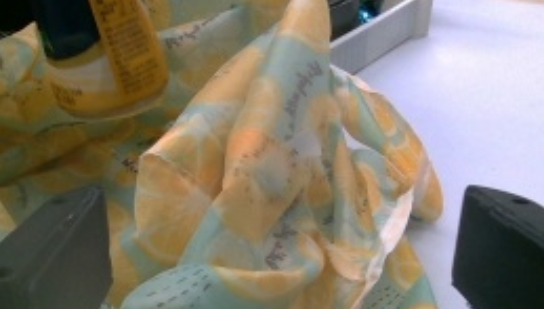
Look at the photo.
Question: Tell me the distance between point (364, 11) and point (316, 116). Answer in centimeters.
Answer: 26.3 centimeters

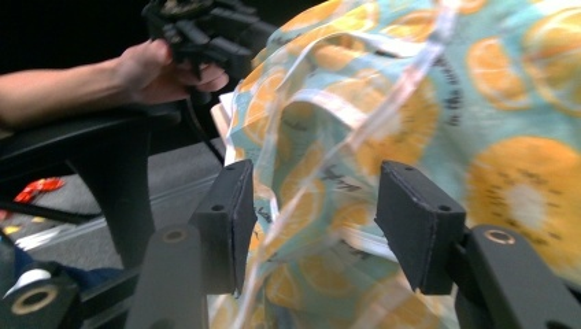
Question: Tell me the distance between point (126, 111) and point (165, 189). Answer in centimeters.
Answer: 124.2 centimeters

